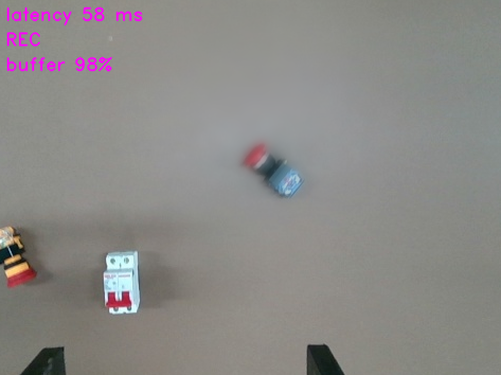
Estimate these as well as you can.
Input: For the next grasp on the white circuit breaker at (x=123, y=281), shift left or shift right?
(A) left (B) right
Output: (A) left
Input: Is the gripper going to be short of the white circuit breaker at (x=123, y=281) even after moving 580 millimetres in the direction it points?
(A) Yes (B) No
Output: (B) No
